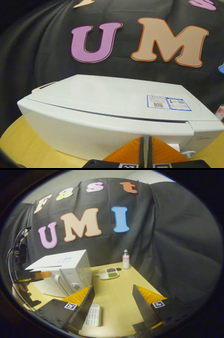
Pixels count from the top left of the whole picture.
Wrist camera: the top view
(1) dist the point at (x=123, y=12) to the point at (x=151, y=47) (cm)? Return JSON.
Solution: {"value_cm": 25.0}
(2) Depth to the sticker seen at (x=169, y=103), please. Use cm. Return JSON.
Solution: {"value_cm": 19.3}
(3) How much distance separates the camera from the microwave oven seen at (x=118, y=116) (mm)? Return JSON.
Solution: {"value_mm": 155}
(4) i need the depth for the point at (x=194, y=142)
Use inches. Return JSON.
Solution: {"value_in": 4.9}
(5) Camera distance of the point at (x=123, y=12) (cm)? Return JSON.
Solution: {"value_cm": 45.7}
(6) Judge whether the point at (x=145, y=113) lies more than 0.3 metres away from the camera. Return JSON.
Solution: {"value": false}
